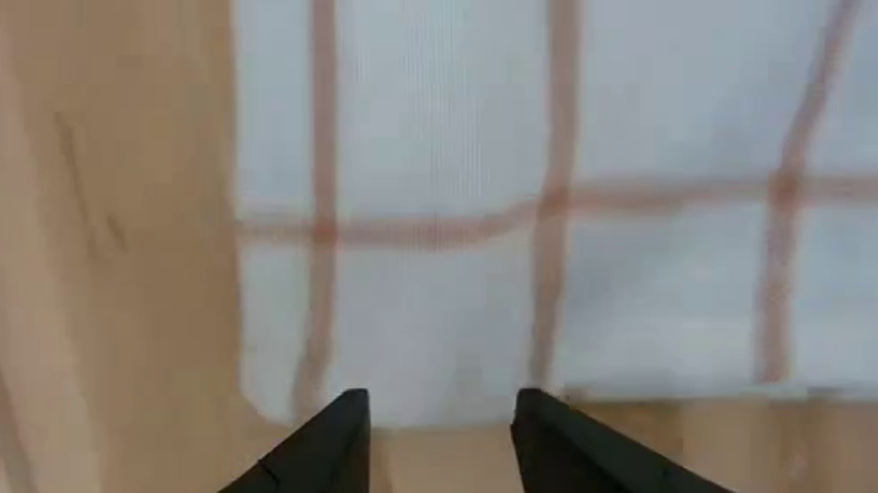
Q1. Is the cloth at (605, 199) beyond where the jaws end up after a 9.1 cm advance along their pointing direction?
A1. No

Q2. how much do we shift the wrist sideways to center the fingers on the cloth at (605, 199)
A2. Right by 1.6 in

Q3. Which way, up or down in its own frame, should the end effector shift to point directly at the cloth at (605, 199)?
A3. Up

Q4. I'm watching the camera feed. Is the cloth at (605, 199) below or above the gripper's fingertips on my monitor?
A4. Above

